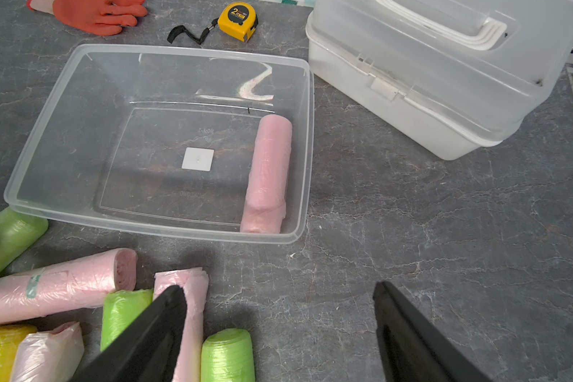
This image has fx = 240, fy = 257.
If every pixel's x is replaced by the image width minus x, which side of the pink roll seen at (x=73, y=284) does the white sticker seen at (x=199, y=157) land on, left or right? left
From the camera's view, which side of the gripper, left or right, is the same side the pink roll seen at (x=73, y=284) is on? left
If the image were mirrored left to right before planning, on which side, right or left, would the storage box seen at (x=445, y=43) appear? left
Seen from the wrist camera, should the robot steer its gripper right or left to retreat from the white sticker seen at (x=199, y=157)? right
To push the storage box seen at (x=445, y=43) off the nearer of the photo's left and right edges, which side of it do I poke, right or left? left
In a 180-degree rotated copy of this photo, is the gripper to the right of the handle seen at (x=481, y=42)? yes
